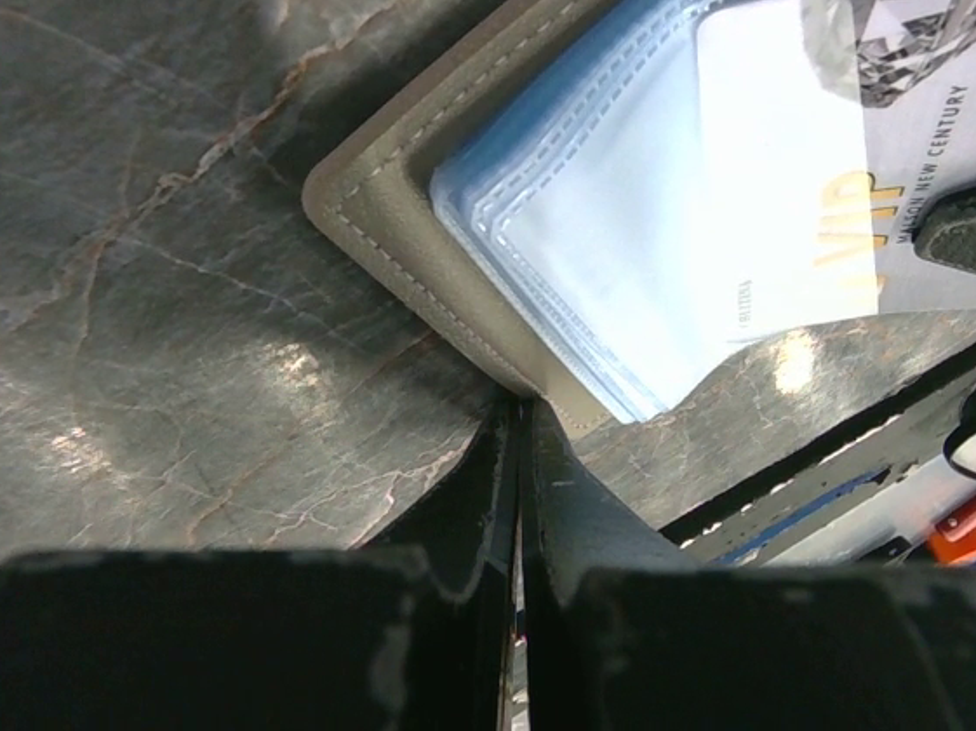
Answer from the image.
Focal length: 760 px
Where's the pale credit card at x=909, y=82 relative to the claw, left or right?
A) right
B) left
A
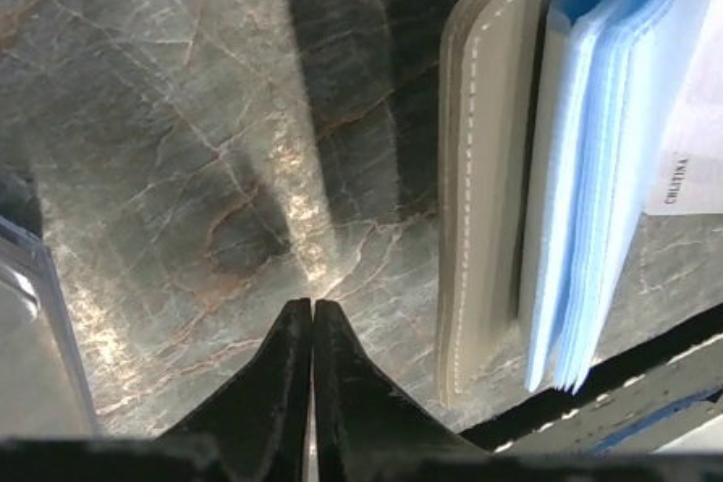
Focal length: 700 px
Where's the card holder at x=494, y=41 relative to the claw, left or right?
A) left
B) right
B
